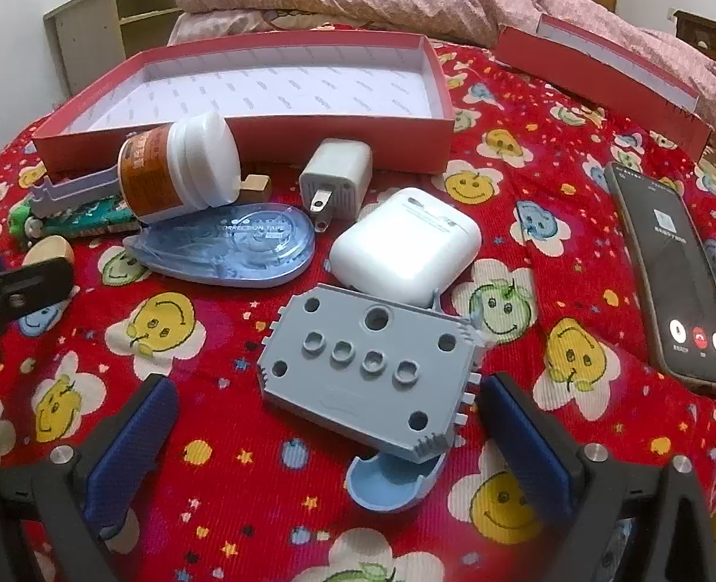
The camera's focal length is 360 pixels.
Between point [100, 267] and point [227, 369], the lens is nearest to point [227, 369].
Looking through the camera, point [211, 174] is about 4.8 in away.
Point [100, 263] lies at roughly 5.5 in from the camera.
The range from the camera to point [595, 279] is 5.4 in.
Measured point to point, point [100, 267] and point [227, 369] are 3.4 in apart.
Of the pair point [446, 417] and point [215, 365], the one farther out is point [215, 365].
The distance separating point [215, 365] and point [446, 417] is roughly 3.0 in.
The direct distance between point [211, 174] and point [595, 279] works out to 6.5 in.
